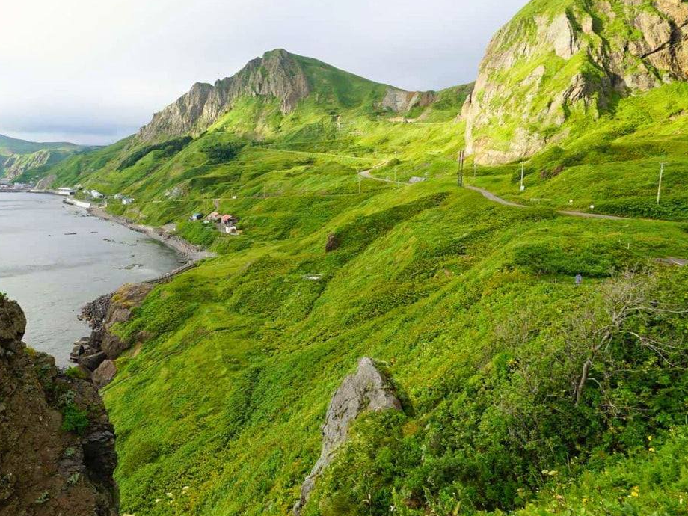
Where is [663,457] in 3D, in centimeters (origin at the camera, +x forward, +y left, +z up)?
(1068, -722, -463)

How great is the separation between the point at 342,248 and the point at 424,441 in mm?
55109

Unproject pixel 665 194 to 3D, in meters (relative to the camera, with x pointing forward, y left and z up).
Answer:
(69.93, -46.65, 9.13)

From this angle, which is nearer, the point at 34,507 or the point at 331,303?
the point at 34,507

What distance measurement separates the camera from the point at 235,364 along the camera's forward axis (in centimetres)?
4207

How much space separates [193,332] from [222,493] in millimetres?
32094

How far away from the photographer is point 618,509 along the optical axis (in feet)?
21.5

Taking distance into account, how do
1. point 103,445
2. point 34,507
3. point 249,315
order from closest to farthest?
point 34,507 → point 103,445 → point 249,315

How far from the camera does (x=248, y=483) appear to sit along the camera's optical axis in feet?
75.0

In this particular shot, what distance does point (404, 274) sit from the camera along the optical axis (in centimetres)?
4526

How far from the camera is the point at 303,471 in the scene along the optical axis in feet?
68.3

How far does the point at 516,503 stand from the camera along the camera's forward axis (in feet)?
38.9

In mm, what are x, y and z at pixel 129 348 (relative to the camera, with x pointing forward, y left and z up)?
(56570, 30890, -12991)

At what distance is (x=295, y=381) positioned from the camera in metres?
35.0

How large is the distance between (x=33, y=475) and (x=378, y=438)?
1210 cm

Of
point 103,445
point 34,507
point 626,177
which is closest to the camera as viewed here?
point 34,507

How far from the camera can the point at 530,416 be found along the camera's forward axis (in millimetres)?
13985

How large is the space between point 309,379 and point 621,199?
197 feet

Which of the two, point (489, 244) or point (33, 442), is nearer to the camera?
point (33, 442)

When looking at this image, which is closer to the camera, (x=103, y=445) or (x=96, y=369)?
(x=103, y=445)

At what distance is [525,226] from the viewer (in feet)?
161

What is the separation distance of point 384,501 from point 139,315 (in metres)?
59.8

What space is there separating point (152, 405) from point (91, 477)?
1042 inches
